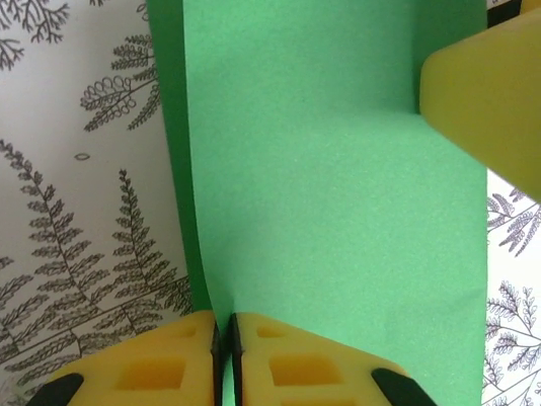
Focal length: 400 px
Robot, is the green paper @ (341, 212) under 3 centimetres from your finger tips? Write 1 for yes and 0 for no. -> 0
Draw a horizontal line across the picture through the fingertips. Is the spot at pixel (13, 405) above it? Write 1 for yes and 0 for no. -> 0
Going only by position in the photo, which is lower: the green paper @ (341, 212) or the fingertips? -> the fingertips
